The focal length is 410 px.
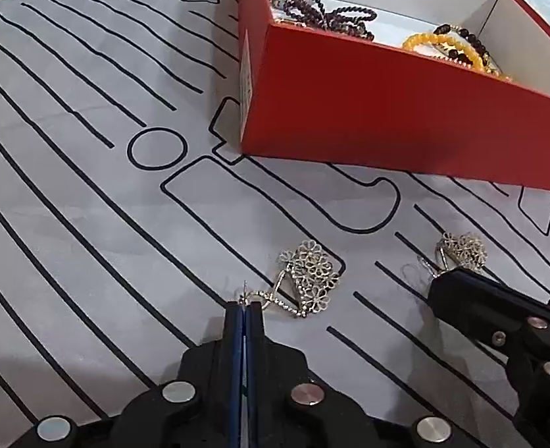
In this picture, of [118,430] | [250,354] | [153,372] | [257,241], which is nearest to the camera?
[118,430]

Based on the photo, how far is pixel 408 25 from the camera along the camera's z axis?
29.0 cm

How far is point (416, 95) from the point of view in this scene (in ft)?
0.492

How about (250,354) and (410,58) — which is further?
(410,58)

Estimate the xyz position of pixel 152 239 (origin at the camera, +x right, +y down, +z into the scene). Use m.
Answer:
(-0.045, 0.006, 0.145)

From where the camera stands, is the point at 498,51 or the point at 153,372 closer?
the point at 153,372

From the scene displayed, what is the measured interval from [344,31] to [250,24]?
10.5 centimetres

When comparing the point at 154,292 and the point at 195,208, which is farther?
the point at 195,208

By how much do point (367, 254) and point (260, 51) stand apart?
3.56 inches

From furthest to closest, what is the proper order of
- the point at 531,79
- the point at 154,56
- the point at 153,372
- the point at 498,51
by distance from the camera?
the point at 498,51 → the point at 531,79 → the point at 154,56 → the point at 153,372

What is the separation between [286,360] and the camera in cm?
9.5

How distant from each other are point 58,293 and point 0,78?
5.09 inches

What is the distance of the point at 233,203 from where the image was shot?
162 mm

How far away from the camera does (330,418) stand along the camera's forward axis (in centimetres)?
7.3

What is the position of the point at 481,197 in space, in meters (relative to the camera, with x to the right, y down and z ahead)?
(0.111, -0.013, 0.198)

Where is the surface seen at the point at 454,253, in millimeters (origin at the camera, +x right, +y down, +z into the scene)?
(83, 14, 175)

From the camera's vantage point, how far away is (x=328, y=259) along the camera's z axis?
0.159 m

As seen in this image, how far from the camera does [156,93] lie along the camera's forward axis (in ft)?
0.608

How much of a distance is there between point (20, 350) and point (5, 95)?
12.8 cm

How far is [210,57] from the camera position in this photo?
0.689 ft

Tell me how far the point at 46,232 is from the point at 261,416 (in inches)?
4.22

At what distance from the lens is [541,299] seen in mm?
174

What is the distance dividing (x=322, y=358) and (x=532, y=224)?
152 millimetres
